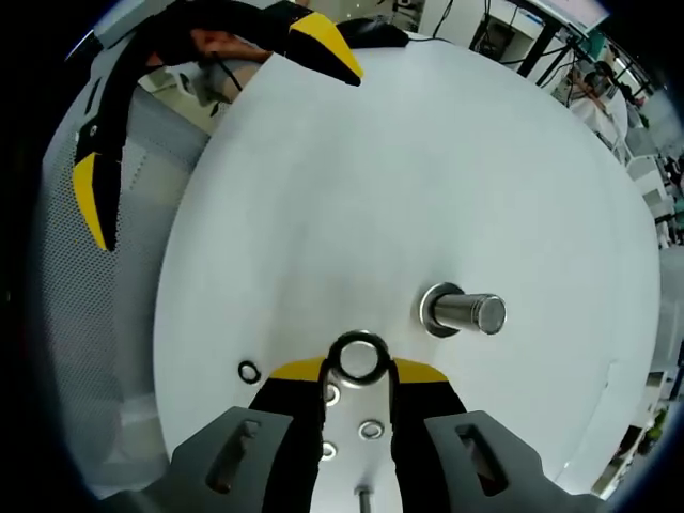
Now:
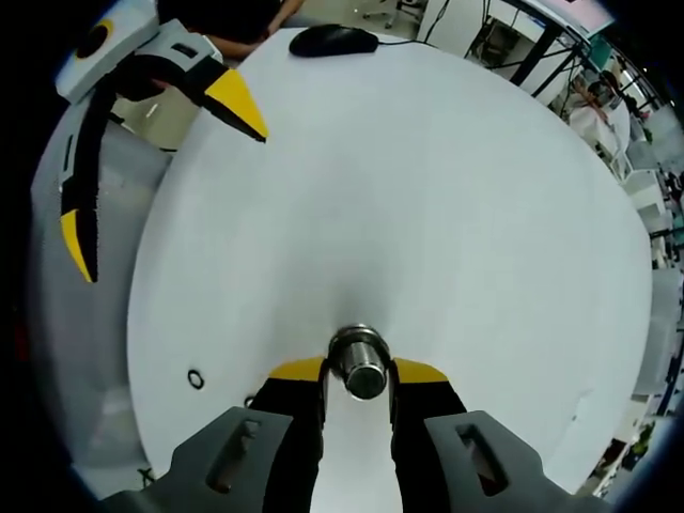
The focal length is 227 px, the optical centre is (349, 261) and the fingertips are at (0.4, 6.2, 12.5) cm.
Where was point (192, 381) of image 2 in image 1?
[243, 375]
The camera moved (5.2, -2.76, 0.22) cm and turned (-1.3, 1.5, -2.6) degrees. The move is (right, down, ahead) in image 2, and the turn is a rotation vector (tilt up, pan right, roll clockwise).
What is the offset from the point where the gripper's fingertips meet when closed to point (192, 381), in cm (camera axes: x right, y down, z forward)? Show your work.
Same point in image 1: (243, 375)
Lens distortion: too large to triangulate
Estimated depth ≈ 14.2 cm
Right of the camera ≈ -13.8 cm
Down from the camera ≈ 10.5 cm
Offset = (right, down, depth) - fingertips = (-13.8, 10.5, 14.2) - (0.4, 6.2, 12.5) = (-14.2, 4.3, 1.7) cm
Between the fingers? no
